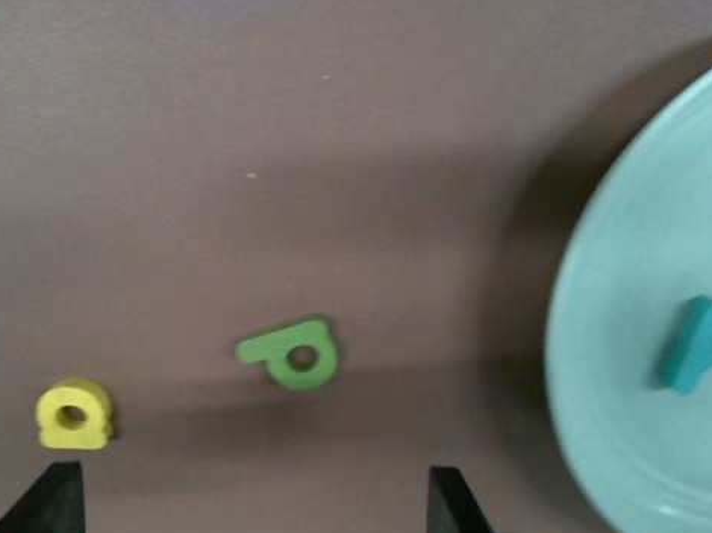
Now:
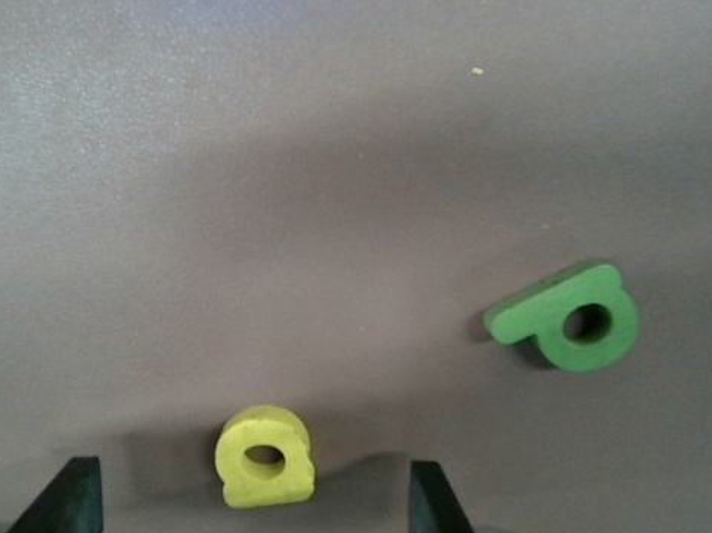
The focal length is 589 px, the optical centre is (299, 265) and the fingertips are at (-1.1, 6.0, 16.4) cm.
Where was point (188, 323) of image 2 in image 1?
[34, 312]
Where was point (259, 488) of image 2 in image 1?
[65, 436]
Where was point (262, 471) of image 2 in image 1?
[69, 424]
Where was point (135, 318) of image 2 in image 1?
out of view
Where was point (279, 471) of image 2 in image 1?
[81, 426]
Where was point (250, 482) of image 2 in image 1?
[60, 430]
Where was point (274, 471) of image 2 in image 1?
[78, 426]
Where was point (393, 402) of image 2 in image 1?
[171, 389]
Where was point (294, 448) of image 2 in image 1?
[94, 412]
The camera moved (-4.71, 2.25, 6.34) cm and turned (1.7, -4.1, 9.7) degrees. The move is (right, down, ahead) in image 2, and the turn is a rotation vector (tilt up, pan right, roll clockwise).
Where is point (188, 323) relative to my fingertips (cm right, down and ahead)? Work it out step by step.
Match in image 1: (34, 312)
Lens distortion: small
Without the rotation = (34, 312) rotated by (-1.7, 4.1, -9.7) degrees = (95, 367)
Shift in x = 95 - 188 = -93 px
Pixels from centre = 95 - 299 = -204 px
Depth = (focal length · move right - pixels from centre · move ahead) / shift = (589 · (-4.71) - (-204) · 6.34) / (-93) = (-2774.19 - (-1293.36)) / (-93) = -1480.83 / (-93) = 15.9 cm
Right of the camera = (x - centre x) · depth / focal length = (188 - 299) · 15.9 / 589 = -3.0 cm
Down from the camera = (y - centre y) · depth / focal length = (323 - 265) · 15.9 / 589 = 1.6 cm
From the fingertips = (right, down, depth) - fingertips = (-3.0, 1.6, 15.9) - (-1.1, 6.0, 16.4) = (-1.9, -4.4, -0.5) cm
Between the fingers? no
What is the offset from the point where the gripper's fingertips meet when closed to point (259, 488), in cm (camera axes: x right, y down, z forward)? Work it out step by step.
Match in image 1: (65, 436)
Lens distortion: small
Without the rotation = (65, 436) rotated by (-1.7, 4.1, -9.7) degrees = (143, 484)
Shift in x = 143 - 259 = -116 px
Pixels from centre = 143 - 299 = -156 px
Depth = (focal length · move right - pixels from centre · move ahead) / shift = (589 · (-4.71) - (-156) · 6.34) / (-116) = (-2774.19 - (-989.04)) / (-116) = -1785.15 / (-116) = 15.4 cm
Right of the camera = (x - centre x) · depth / focal length = (259 - 299) · 15.4 / 589 = -1.0 cm
Down from the camera = (y - centre y) · depth / focal length = (488 - 265) · 15.4 / 589 = 5.8 cm
From the fingertips = (right, down, depth) - fingertips = (-1.0, 5.8, 15.4) - (-1.1, 6.0, 16.4) = (0.1, -0.2, -1.0) cm
Between the fingers? yes
